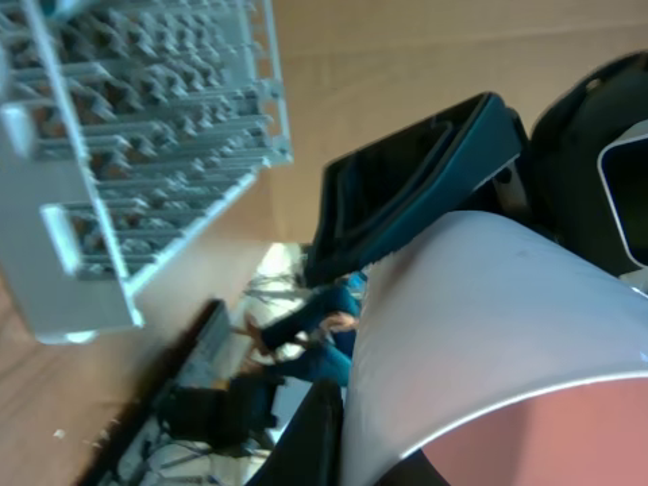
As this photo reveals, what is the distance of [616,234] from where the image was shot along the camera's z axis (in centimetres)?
14.3

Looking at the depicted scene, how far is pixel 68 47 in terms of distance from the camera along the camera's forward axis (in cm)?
40.0

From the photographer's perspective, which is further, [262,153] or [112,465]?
[262,153]

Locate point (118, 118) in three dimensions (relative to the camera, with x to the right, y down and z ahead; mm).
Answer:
(-213, -129, 460)

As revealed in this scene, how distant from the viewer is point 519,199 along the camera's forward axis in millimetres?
150

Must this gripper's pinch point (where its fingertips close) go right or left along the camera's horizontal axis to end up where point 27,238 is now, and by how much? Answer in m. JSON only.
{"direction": "left", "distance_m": 0.223}

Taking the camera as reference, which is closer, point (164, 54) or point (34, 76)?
point (34, 76)

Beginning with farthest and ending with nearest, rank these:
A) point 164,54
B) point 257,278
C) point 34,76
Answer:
1. point 257,278
2. point 164,54
3. point 34,76

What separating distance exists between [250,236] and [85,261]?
51.8 centimetres

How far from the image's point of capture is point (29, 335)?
1.227ft

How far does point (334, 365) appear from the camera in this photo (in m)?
0.522

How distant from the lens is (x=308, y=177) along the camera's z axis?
93.0 cm

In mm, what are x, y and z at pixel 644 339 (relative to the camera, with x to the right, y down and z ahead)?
(45, 14, 59)

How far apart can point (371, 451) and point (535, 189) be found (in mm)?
123

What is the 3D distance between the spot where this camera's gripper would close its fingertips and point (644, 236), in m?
0.111

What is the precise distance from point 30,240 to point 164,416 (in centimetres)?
27.4

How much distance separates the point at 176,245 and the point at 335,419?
432 mm

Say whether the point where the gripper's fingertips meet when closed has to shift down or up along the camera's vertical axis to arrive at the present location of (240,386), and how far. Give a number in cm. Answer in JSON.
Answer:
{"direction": "down", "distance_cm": 12.6}

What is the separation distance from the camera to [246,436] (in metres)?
0.467

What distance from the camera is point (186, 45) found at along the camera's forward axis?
579 mm

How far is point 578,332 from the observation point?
0.062m

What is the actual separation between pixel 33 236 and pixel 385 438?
1.154 feet

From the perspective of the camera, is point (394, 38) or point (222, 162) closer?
point (222, 162)

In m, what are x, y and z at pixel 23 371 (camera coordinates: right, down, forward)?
(-0.249, 0.107, 0.369)

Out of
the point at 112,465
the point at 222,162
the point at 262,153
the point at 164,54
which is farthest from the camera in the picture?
the point at 262,153

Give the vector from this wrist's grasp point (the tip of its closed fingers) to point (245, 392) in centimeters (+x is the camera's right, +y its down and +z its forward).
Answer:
(-8.9, 13.0, 38.9)

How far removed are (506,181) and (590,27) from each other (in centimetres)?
77.2
